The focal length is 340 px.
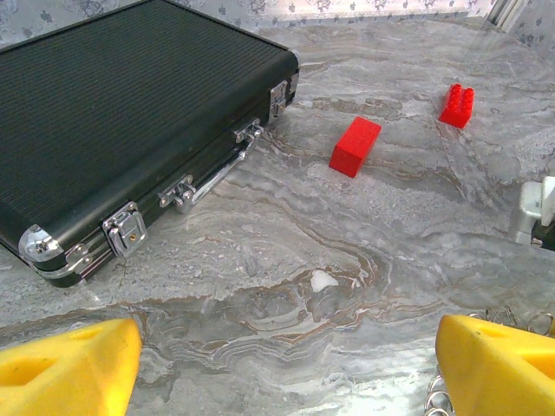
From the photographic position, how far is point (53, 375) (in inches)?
2.51

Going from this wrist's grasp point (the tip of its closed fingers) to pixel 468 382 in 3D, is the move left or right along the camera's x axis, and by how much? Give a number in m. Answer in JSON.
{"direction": "right", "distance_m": 0.043}

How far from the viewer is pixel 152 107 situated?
0.268 m

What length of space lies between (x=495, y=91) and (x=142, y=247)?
523 mm

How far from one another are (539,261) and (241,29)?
373 mm

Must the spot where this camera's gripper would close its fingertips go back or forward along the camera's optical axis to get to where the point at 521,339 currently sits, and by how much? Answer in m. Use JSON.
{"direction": "back", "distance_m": 0.019}

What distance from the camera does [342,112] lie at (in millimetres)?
412

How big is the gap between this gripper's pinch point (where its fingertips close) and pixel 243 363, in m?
0.150

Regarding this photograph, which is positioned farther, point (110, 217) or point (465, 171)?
point (465, 171)

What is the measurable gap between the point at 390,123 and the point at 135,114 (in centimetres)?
28.9

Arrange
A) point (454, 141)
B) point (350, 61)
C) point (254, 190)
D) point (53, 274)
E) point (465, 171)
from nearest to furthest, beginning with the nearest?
point (53, 274) → point (254, 190) → point (465, 171) → point (454, 141) → point (350, 61)

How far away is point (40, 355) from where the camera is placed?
72 mm

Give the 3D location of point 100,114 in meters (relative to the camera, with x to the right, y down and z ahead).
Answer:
(-0.137, -0.071, 0.255)

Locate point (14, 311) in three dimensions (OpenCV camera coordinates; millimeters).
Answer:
(-179, 69, 225)

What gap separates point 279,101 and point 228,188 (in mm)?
104

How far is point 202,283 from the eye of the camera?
0.255m

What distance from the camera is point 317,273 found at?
274mm

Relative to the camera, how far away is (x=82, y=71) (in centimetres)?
28.6

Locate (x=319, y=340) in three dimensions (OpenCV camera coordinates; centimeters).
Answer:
(2.7, 9.3, 24.1)

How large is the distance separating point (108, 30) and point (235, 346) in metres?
0.319

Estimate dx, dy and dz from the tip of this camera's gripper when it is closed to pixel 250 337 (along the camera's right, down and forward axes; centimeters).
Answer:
(-2.3, 5.4, 14.3)

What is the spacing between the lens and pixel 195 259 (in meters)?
0.266

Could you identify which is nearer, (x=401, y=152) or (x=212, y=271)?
(x=212, y=271)

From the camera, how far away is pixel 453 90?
43.7 centimetres

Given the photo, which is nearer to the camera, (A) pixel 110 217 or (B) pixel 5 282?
(A) pixel 110 217

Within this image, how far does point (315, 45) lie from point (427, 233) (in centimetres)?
34.3

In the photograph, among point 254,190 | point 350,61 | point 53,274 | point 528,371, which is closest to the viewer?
point 528,371
